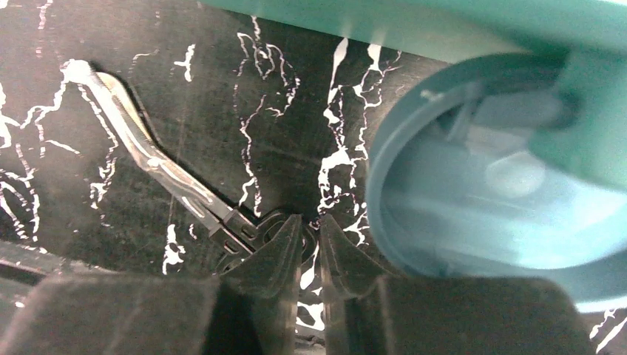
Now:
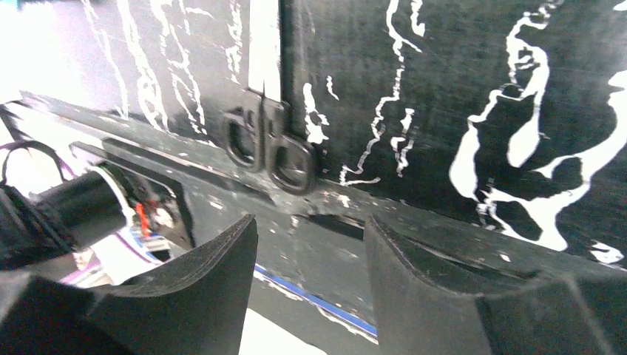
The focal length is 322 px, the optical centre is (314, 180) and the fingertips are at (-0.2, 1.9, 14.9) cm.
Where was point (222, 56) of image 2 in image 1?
[83, 186]
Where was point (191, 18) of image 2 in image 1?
[50, 148]
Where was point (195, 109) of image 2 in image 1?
[29, 218]
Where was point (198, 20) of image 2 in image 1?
[60, 152]
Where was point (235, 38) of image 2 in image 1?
[105, 178]
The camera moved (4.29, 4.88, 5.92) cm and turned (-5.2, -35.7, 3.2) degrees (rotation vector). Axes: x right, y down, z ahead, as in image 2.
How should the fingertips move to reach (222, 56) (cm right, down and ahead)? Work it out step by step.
Same point in image 1: (83, 186)
Lens distortion: small
Corrected for the turn = (83, 186) rotated by (5.2, 35.7, -3.2) degrees = (314, 163)
Parallax in y = 163 - 56 = 107 px
Pixels from centre = 163 - 180 = -17 px
Depth = (focal length * move down - pixels from centre * move ahead) / parallax = (322 * 4.88 - (-17) * 5.92) / 107 = (1571.36 - (-100.64)) / 107 = 1672 / 107 = 15.6 cm
Right of the camera = (x - centre x) * depth / focal length = (222 - 314) * 15.6 / 322 = -4.5 cm
Down from the camera = (y - centre y) * depth / focal length = (56 - 180) * 15.6 / 322 = -6.0 cm
Offset = (right, down, depth) - fingertips = (-4.5, -6.0, 15.6) - (-0.2, 1.9, 14.9) = (-4.3, -7.9, 0.7) cm
Between the fingers? no
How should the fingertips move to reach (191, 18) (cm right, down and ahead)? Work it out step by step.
Same point in image 1: (50, 148)
Lens distortion: small
Corrected for the turn = (50, 148) rotated by (5.2, 35.7, -3.2) degrees = (291, 135)
Parallax in y = 135 - 18 = 117 px
Pixels from centre = 135 - 180 = -45 px
Depth = (focal length * move down - pixels from centre * move ahead) / parallax = (322 * 4.88 - (-45) * 5.92) / 117 = (1571.36 - (-266.4)) / 117 = 1837.76 / 117 = 15.7 cm
Right of the camera = (x - centre x) * depth / focal length = (191 - 314) * 15.7 / 322 = -6.0 cm
Down from the camera = (y - centre y) * depth / focal length = (18 - 180) * 15.7 / 322 = -7.9 cm
Offset = (right, down, depth) - fingertips = (-6.0, -7.9, 15.7) - (-0.2, 1.9, 14.9) = (-5.8, -9.8, 0.8) cm
Between the fingers? no
